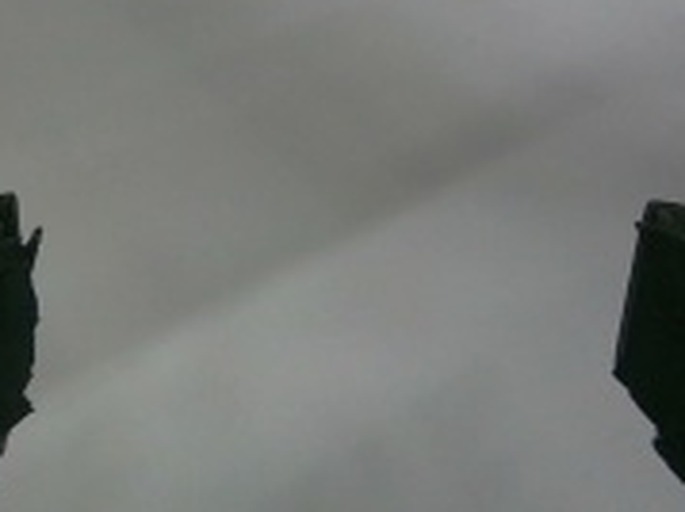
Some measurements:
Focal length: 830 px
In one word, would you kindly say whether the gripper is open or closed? Open
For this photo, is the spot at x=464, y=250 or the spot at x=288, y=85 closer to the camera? The spot at x=464, y=250
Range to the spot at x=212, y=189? 23.9 cm
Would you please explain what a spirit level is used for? A spirit level is used to check whether a surface is perfectly horizontal or vertical.
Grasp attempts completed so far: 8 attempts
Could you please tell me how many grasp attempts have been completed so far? 8 grasp attempts have been completed so far.
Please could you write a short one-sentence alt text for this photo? Dark, jagged-edged shapes at the left and right frame a plain grey surface crossed by a soft diagonal shadow.
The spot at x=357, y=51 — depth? 29.6 cm
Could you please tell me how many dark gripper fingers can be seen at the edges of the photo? Two fingers
